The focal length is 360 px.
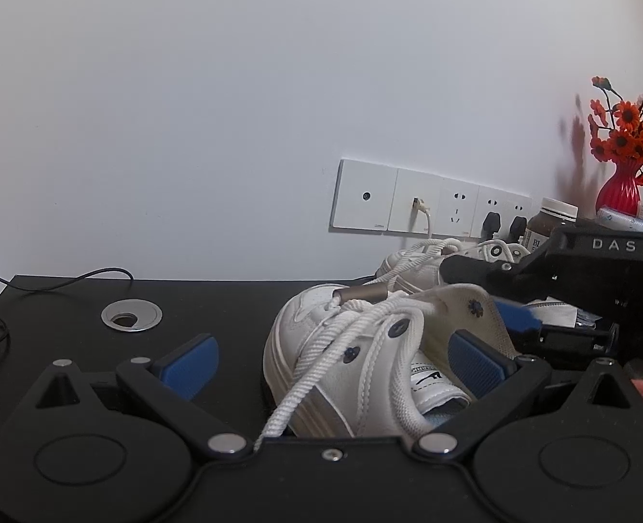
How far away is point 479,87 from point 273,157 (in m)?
0.38

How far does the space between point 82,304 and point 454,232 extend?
0.55 meters

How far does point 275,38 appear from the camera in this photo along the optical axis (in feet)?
1.22

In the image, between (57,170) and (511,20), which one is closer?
(57,170)

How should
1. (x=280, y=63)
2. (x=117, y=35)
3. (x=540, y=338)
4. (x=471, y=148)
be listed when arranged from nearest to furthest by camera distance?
(x=540, y=338)
(x=117, y=35)
(x=280, y=63)
(x=471, y=148)

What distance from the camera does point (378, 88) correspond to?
44.8cm

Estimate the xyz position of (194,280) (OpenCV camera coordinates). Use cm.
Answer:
(-15.4, 2.4, 41.7)

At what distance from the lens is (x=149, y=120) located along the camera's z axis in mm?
349

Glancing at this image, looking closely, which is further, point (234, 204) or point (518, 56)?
point (518, 56)

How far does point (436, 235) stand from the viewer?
22.16 inches

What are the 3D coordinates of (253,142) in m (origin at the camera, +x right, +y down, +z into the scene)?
(-0.082, -0.141, 0.409)

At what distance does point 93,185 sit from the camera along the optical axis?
34.4 centimetres

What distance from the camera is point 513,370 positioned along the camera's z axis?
84 millimetres

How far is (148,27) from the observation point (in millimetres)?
308

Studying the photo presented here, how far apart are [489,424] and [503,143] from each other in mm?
640

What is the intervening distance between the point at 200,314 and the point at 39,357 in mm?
170

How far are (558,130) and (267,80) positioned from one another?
0.64 meters

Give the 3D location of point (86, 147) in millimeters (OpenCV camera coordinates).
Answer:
(-267, -125, 326)

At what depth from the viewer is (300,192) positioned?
0.46 meters

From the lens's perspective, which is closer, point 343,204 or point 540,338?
point 540,338

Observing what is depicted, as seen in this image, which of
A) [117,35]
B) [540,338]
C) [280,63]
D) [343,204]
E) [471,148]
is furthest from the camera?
[471,148]

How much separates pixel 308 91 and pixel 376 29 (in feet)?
0.46

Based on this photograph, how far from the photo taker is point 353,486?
0.167 ft
